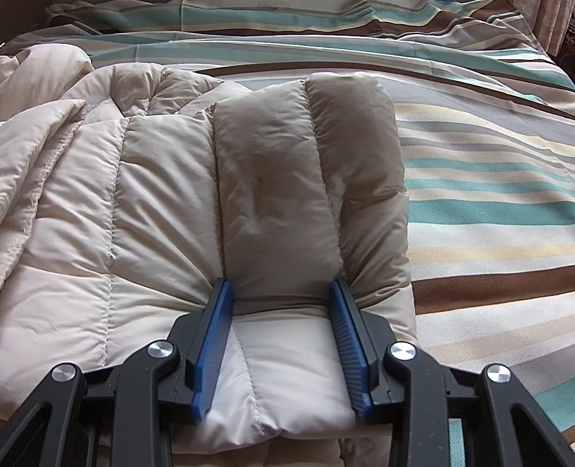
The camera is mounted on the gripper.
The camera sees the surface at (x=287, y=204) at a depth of 4in.
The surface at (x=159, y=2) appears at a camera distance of 22in.
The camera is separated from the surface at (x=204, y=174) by 5in.
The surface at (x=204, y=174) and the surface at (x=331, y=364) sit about 3in from each other.
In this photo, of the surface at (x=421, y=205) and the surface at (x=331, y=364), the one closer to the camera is the surface at (x=331, y=364).
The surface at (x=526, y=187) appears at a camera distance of 7in.
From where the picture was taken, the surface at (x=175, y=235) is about 4in away.
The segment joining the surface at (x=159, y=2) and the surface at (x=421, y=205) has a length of 29in.
